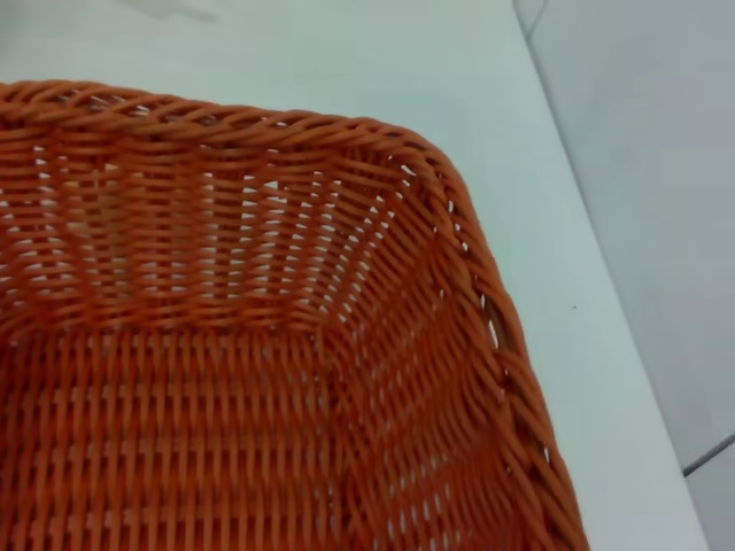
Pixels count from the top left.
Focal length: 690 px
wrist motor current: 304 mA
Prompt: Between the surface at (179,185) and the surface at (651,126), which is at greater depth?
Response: the surface at (651,126)

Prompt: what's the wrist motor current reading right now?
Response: the wrist motor current is 304 mA.

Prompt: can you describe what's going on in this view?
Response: the camera is looking down into an empty woven basket with a braided rim, sitting on a white surface. only part of the basket is in frame, and there's a pale grey area off to the right.

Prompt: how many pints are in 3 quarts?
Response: 6 pints

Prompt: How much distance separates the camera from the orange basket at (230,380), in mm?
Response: 279 millimetres

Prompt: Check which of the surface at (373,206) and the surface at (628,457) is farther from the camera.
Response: the surface at (628,457)

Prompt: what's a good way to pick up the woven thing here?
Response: grip it by the thick braided rim and lift gently so the weave doesn't get bent.

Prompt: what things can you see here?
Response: an orange-brown wicker basket and a white surface

